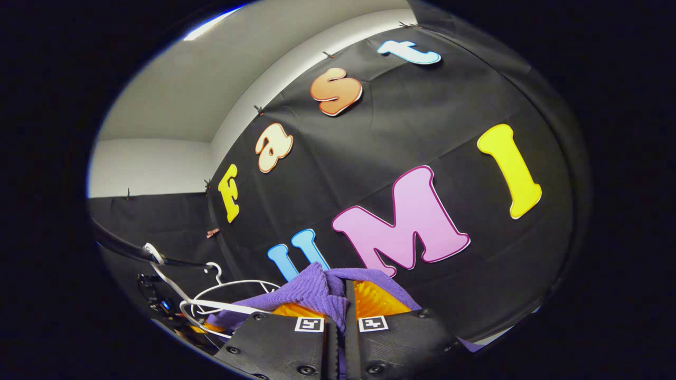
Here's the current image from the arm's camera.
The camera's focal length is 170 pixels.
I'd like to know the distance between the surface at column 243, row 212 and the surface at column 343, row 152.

Just about 62.2 cm.

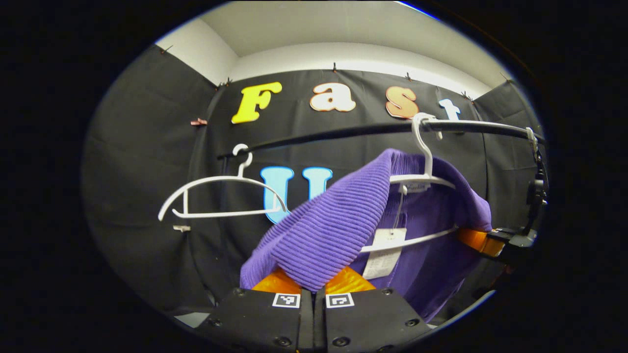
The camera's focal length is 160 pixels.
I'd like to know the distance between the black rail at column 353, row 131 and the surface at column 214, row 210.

Just about 85.6 cm.

